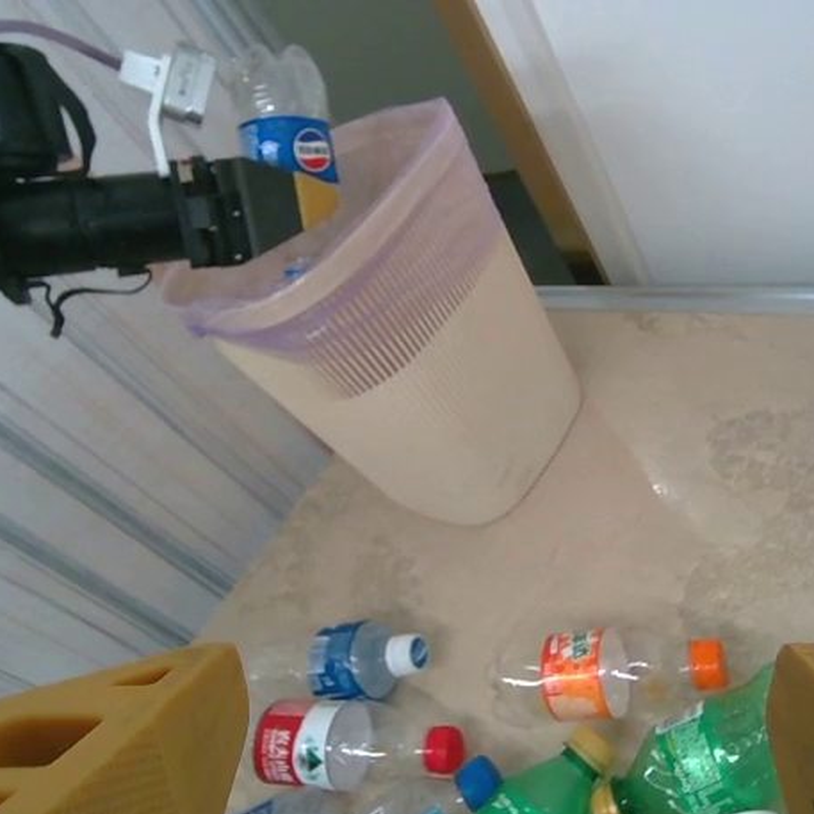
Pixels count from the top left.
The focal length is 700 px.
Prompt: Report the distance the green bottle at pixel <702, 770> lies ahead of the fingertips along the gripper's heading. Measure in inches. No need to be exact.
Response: Around 7 inches.

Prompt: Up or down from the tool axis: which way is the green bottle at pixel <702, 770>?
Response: Down.

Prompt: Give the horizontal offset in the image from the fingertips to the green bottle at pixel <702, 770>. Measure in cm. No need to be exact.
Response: 11 centimeters to the right.

